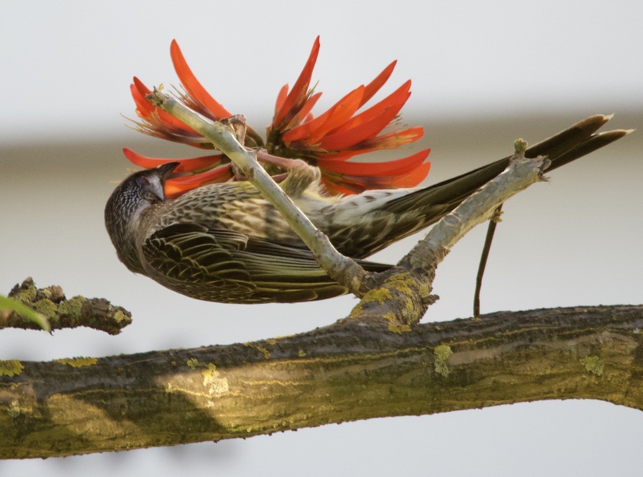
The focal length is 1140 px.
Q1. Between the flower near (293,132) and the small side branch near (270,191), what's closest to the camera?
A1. The small side branch, I think.

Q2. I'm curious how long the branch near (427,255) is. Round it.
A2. around 14 cm

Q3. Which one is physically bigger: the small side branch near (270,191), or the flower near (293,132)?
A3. Going with the flower.

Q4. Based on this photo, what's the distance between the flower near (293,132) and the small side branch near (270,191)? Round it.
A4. Looks like 13 cm.

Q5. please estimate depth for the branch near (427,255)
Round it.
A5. Roughly 67 cm from the viewpoint.

